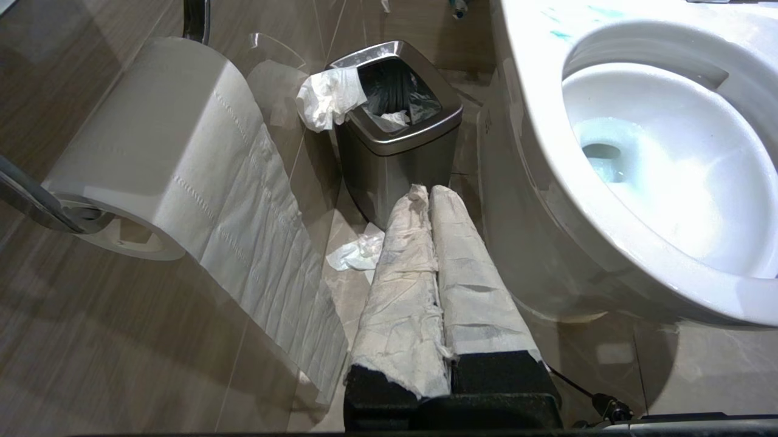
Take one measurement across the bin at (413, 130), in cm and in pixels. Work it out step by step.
Real size ≈ 20.8 cm
Edges: (338, 145), (460, 121)
Size in the image = √((460 - 338)² + (145 - 121)²) = 124 px
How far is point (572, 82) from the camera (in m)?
0.564
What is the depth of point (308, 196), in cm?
66.8
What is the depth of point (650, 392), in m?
0.652
